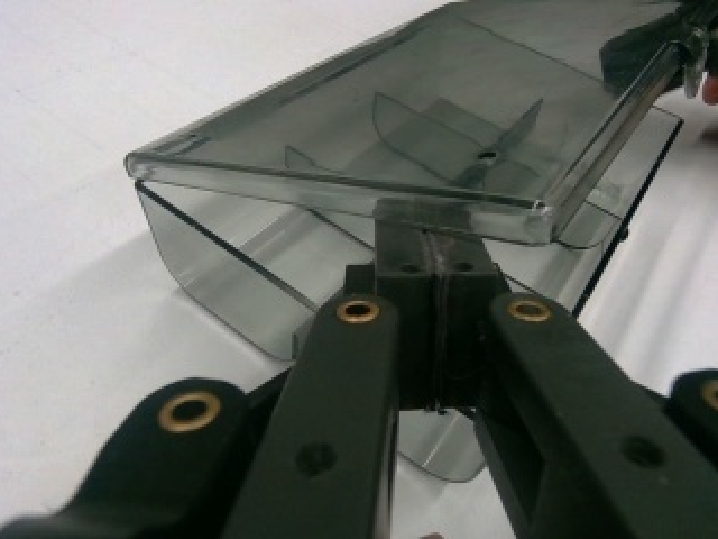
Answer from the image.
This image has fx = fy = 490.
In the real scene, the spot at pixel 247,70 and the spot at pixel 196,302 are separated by 15.6 centimeters, point to point.
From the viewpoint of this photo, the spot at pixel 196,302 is 17.1 centimeters away.
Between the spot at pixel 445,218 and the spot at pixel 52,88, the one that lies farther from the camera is the spot at pixel 52,88.
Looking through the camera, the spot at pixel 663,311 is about 19.0 centimeters away.
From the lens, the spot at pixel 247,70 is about 27.0 centimeters away.
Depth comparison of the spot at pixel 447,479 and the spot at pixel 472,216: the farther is the spot at pixel 447,479.
